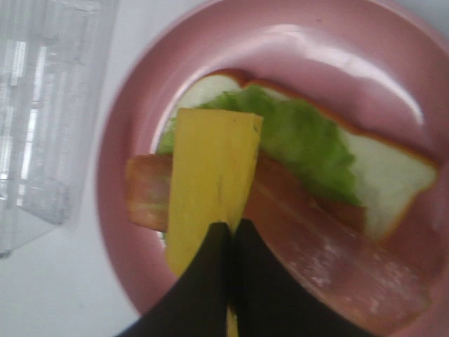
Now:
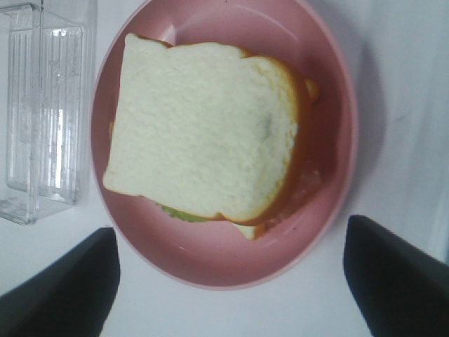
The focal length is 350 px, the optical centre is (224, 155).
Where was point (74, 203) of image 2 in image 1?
[59, 224]
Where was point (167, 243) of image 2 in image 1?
hidden
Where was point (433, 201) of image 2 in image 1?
out of view
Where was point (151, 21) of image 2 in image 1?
[210, 29]
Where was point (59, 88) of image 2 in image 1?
[54, 74]
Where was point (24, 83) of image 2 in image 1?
[3, 54]
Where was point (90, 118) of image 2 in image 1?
[102, 139]
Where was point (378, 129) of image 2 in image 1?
out of view
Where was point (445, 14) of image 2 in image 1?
out of view
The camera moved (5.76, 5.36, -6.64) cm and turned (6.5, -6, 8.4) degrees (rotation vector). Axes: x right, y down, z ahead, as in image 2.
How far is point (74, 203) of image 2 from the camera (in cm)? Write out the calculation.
Match in image 1: (59, 224)
Lens distortion: small
With the camera's turn undone = (59, 224) rotated by (-6.5, 6, -8.4) degrees = (112, 283)
Shift in y = 283 − 203 = 80 px
Pixels from centre = 283 − 155 = 128 px
Depth = (focal length × move down − pixels from centre × move ahead) ÷ shift = (350 × 5.36 − 128 × (-6.64)) ÷ 80 = (1876 − (-849.92)) ÷ 80 = 2725.92 ÷ 80 = 34.1 cm
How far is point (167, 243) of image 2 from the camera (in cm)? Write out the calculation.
Match in image 1: hidden, so can't triangulate
Depth ≈ 27.2 cm
